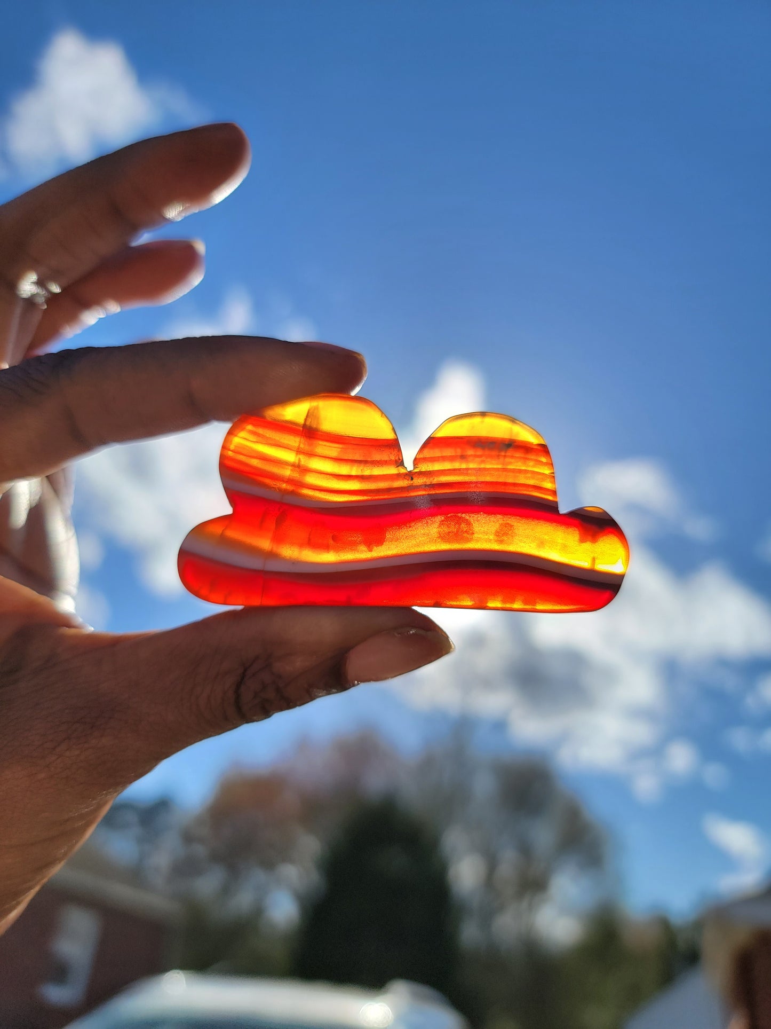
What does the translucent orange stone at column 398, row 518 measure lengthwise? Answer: 71 mm.
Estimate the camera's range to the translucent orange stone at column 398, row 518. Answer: 192 mm.
